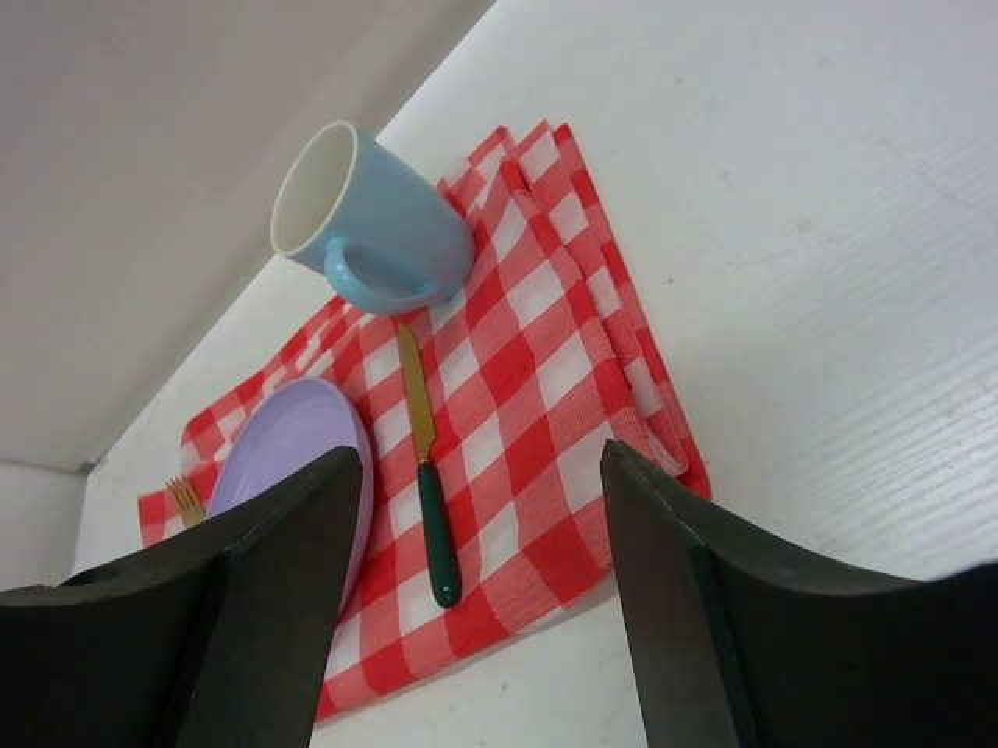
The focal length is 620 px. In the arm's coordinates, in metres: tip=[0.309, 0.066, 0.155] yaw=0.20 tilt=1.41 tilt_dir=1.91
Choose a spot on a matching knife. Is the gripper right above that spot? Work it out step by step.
Matching knife: pixel (426, 477)
Where the gripper would land: (716, 541)
Offset right in the picture ≈ -0.151 m
Offset up in the picture ≈ 0.057 m
Picture right, in the arm's axes = (cos(yaw), sin(yaw)) = (cos(0.20), sin(0.20)) = (0.980, 0.199)
Picture up, in the arm's axes = (-sin(yaw), cos(yaw)) = (-0.199, 0.980)
Move = offset right * picture right + offset up * picture up = -0.151 * (0.980, 0.199) + 0.057 * (-0.199, 0.980) = (-0.159, 0.026) m
Target = tip + move = (0.309, 0.066) + (-0.159, 0.026) = (0.150, 0.092) m
Distance to move = sqrt((-0.159)^2 + 0.026^2) = 0.161 m
Lined up (within 0.02 m)? 0.161 >= 0.02, so no
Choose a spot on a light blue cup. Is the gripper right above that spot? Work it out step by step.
Light blue cup: pixel (367, 218)
Where the gripper would land: (716, 541)
Offset right in the picture ≈ -0.116 m
Offset up in the picture ≈ 0.169 m
Picture right, in the arm's axes = (cos(yaw), sin(yaw)) = (cos(0.20), sin(0.20)) = (0.980, 0.199)
Picture up, in the arm's axes = (-sin(yaw), cos(yaw)) = (-0.199, 0.980)
Move = offset right * picture right + offset up * picture up = -0.116 * (0.980, 0.199) + 0.169 * (-0.199, 0.980) = (-0.147, 0.143) m
Target = tip + move = (0.309, 0.066) + (-0.147, 0.143) = (0.162, 0.209) m
Distance to move = sqrt((-0.147)^2 + 0.143^2) = 0.205 m
Lined up (within 0.02 m)? 0.205 >= 0.02, so no
